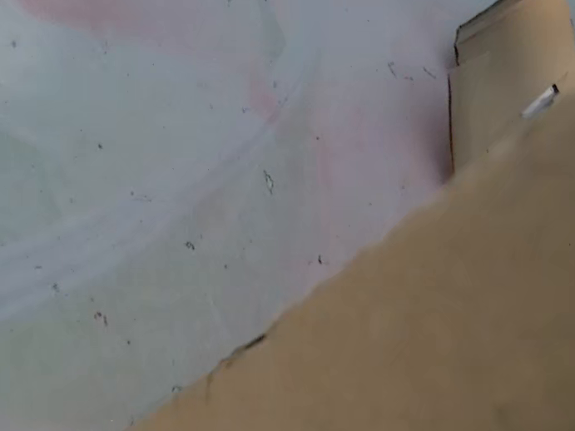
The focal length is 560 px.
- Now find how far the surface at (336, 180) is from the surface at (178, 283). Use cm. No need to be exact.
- Approximately 10 centimetres.
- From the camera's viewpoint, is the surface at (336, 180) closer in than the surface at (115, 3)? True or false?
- False.
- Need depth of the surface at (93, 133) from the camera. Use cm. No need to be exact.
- Approximately 19 centimetres.
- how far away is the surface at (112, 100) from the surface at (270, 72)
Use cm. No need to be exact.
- Approximately 8 centimetres.
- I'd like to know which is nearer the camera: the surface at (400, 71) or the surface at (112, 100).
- The surface at (112, 100).
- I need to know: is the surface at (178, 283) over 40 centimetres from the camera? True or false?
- False.
